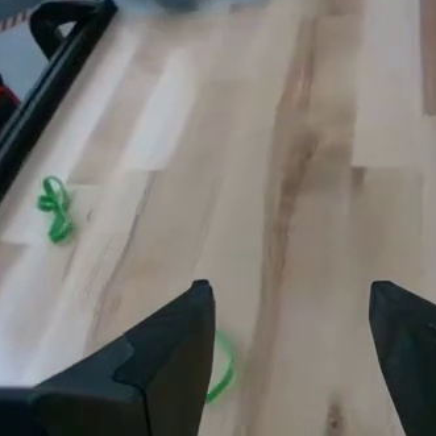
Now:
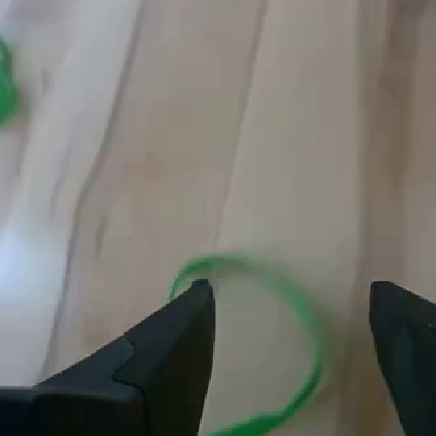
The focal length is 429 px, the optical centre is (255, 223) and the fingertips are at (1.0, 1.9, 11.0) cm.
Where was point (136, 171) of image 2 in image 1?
[140, 272]
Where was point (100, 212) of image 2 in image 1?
[117, 294]
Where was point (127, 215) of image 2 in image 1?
[133, 297]
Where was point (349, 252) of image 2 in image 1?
[253, 320]
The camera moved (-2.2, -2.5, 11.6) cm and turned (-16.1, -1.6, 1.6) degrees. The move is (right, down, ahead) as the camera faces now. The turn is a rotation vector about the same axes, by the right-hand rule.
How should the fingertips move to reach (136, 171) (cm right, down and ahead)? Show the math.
In image 1: (140, 272)
Lens distortion: small
Without the rotation = (140, 272) rotated by (16.1, 1.6, -1.6) degrees = (152, 154)
Shift in y = 154 - 171 = -17 px
Pixels from centre = 154 - 223 = -69 px
Depth = (focal length × move down - pixels from centre × move ahead) / shift = (429 × (-2.5) - (-69) × 11.6) / (-17) = (-1072.5 - (-800.4)) / (-17) = -272.1 / (-17) = 16.0 cm
Right of the camera = (x - centre x) × depth / focal length = (136 - 255) × 16.0 / 429 = -4.4 cm
Down from the camera = (y - centre y) × depth / focal length = (171 - 223) × 16.0 / 429 = -1.9 cm
From the fingertips = (right, down, depth) - fingertips = (-4.4, -1.9, 16.0) - (1.0, 1.9, 11.0) = (-5.4, -3.8, 5.0) cm
Between the fingers? no
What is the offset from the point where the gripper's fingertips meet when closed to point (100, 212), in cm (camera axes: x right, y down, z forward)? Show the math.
In image 1: (117, 294)
Lens distortion: small
Without the rotation = (117, 294) rotated by (16.1, 1.6, -1.6) degrees = (132, 176)
Shift in y = 176 - 212 = -36 px
Pixels from centre = 176 - 223 = -47 px
Depth = (focal length × move down - pixels from centre × move ahead) / shift = (429 × (-2.5) - (-47) × 11.6) / (-36) = (-1072.5 - (-545.2)) / (-36) = -527.3 / (-36) = 14.6 cm
Right of the camera = (x - centre x) × depth / focal length = (100 - 255) × 14.6 / 429 = -5.3 cm
Down from the camera = (y - centre y) × depth / focal length = (212 - 223) × 14.6 / 429 = -0.4 cm
From the fingertips = (right, down, depth) - fingertips = (-5.3, -0.4, 14.6) - (1.0, 1.9, 11.0) = (-6.3, -2.3, 3.6) cm
Between the fingers? no
